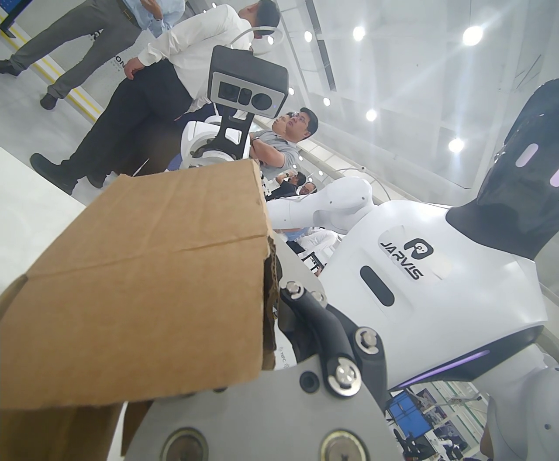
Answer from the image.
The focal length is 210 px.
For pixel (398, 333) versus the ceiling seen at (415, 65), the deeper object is the ceiling seen at (415, 65).
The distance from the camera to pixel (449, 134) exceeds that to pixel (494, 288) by 330 centimetres.
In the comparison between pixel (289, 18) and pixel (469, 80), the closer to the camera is pixel (469, 80).
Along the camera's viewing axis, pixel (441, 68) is 303 centimetres out.
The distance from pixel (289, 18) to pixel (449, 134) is 421 centimetres.
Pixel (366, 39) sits 363 centimetres from the camera.
